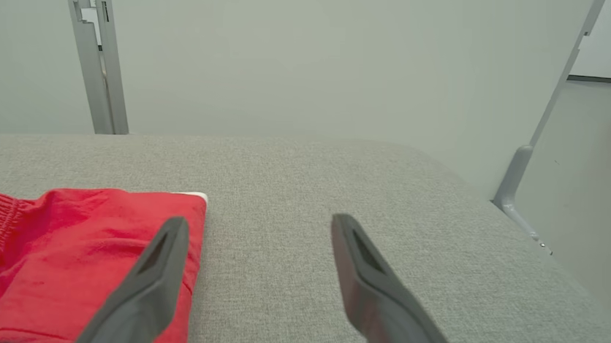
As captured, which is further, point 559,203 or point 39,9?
point 559,203

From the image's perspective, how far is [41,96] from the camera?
68.3 centimetres

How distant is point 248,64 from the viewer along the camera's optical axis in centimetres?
75.1

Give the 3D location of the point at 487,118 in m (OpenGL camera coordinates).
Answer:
(0.414, 0.120, -0.919)

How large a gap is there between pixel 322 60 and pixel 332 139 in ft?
0.996

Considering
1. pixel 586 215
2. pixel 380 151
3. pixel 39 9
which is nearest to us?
pixel 380 151

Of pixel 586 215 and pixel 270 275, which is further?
pixel 586 215

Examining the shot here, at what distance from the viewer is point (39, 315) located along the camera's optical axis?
0.144m

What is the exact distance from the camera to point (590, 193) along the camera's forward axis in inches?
73.90

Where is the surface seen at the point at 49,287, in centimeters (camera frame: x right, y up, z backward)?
(-12.9, -5.8, -15.9)

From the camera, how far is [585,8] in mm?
827

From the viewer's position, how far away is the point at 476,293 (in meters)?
0.286

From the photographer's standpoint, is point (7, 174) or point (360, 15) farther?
point (360, 15)

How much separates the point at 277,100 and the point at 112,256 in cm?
64.3

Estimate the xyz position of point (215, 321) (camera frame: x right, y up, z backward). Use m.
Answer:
(-0.057, -0.096, -0.219)

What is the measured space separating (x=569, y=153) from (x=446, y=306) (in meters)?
2.451

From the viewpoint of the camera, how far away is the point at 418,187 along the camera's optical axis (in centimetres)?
42.4

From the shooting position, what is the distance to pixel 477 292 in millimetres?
286

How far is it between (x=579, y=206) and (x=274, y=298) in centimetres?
192.2

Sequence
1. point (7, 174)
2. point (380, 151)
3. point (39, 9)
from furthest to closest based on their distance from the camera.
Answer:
point (39, 9) > point (380, 151) > point (7, 174)

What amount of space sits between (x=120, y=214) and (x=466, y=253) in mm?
283

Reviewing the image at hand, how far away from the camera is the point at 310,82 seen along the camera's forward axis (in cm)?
79.4

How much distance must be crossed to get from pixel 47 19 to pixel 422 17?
724mm
